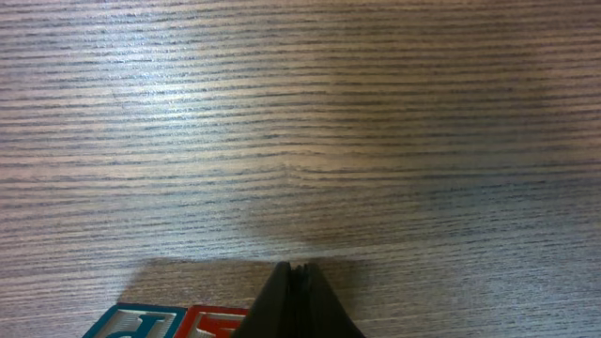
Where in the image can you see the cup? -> No cup in view, so I can't say.
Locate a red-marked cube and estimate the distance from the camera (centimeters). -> <215, 323>, 10.9 cm
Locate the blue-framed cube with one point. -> <131, 322>
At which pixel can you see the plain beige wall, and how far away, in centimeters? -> I can't find the plain beige wall in this picture.
